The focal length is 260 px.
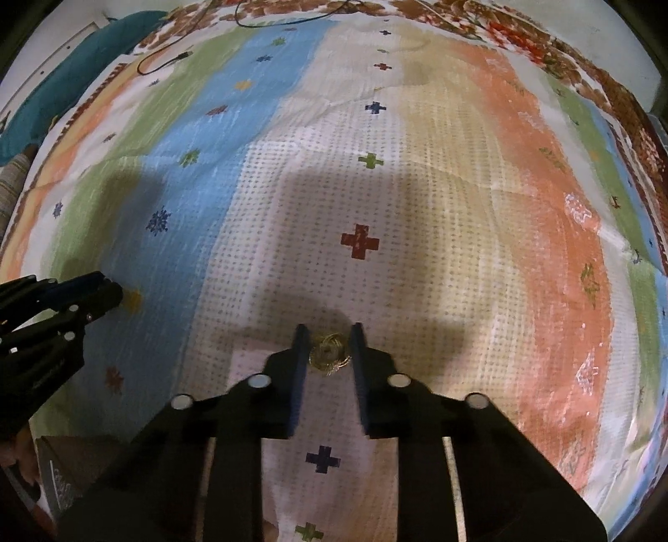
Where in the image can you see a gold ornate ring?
[328,352]

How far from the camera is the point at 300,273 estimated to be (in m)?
0.130

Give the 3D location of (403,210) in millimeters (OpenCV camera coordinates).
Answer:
(40, -35, 140)

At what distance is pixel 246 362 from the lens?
11.7 centimetres

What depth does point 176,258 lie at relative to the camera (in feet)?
0.452

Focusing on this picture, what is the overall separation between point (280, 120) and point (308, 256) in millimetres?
119

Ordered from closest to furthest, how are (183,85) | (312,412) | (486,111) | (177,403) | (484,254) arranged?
(177,403), (312,412), (484,254), (486,111), (183,85)

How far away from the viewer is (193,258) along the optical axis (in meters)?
0.137

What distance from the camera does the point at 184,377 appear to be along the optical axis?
0.115 metres

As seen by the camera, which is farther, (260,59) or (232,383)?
(260,59)

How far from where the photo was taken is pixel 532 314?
4.72 inches

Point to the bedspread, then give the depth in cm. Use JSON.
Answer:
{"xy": [417, 187], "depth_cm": 14.4}

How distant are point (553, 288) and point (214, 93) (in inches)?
13.43

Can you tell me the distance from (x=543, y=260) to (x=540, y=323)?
43mm

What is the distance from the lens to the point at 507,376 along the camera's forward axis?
11.0cm

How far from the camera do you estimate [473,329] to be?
118 mm

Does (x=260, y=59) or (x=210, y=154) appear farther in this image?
(x=260, y=59)

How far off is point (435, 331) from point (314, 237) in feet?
0.261

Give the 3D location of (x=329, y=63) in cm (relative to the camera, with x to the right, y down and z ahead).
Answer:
(-0.5, -22.6, 20.9)
